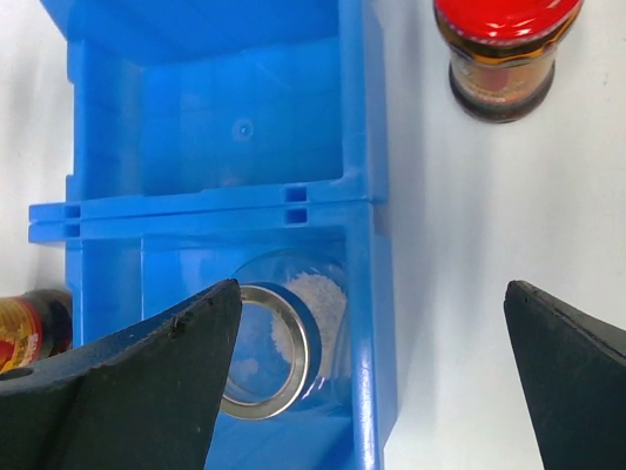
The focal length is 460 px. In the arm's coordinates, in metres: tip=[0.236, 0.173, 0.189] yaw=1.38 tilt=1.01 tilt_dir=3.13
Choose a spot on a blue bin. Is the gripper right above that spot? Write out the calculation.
Blue bin: pixel (301, 463)
Where the gripper would land: (442, 286)
Error right in the image: about -0.070 m
Error up in the image: about -0.097 m
Image right, in the arm's axes = (cos(yaw), sin(yaw)) = (cos(1.38), sin(1.38)) = (0.190, 0.982)
Image up, in the arm's axes = (-sin(yaw), cos(yaw)) = (-0.982, 0.190)
Move = error right * image right + error up * image up = -0.070 * (0.190, 0.982) + (-0.097) * (-0.982, 0.190) = (0.082, -0.087) m
Goal = tip + move = (0.236, 0.173) + (0.082, -0.087) = (0.318, 0.086) m
Length of the move = sqrt(0.082^2 + (-0.087)^2) = 0.120 m
Lined up (within 0.02 m)? 0.120 >= 0.02, so no
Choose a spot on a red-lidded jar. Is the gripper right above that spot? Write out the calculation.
Red-lidded jar: pixel (506, 6)
Where the gripper would land: (442, 286)
Error right in the image: about 0.046 m
Error up in the image: about 0.111 m
Image right, in the arm's axes = (cos(yaw), sin(yaw)) = (cos(1.38), sin(1.38)) = (0.190, 0.982)
Image up, in the arm's axes = (-sin(yaw), cos(yaw)) = (-0.982, 0.190)
Move = error right * image right + error up * image up = 0.046 * (0.190, 0.982) + 0.111 * (-0.982, 0.190) = (-0.100, 0.066) m
Goal = tip + move = (0.236, 0.173) + (-0.100, 0.066) = (0.136, 0.239) m
Length of the move = sqrt((-0.100)^2 + 0.066^2) = 0.120 m
Lined up (within 0.02 m)? 0.120 >= 0.02, so no
